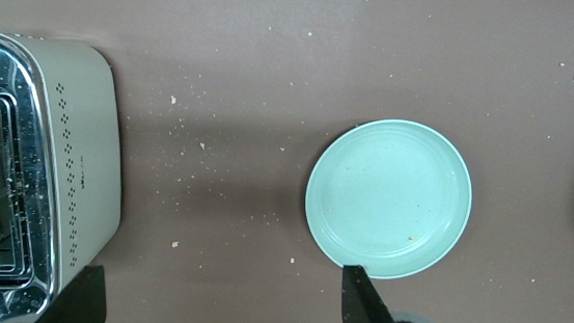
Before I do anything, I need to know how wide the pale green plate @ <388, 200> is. The pale green plate @ <388, 200>: about 19.8 centimetres.
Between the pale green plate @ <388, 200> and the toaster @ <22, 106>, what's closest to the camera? That would be the toaster.
